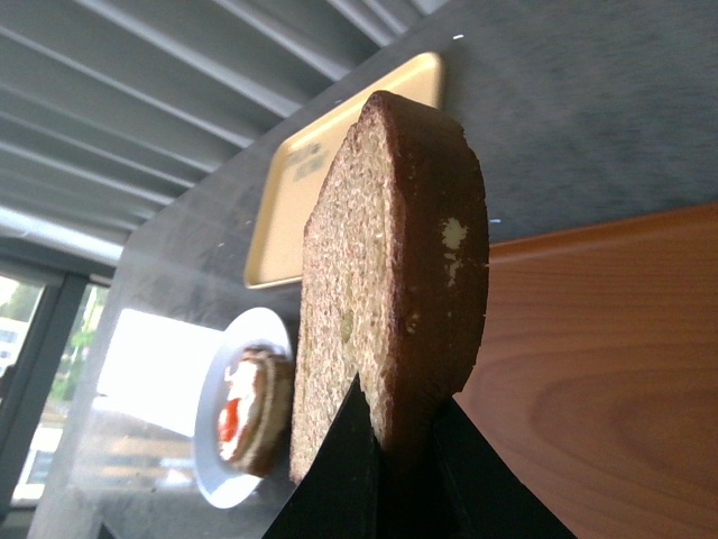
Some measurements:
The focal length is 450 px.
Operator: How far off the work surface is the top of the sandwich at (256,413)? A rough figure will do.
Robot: 6 centimetres
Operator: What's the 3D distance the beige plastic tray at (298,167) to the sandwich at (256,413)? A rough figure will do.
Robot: 35 centimetres
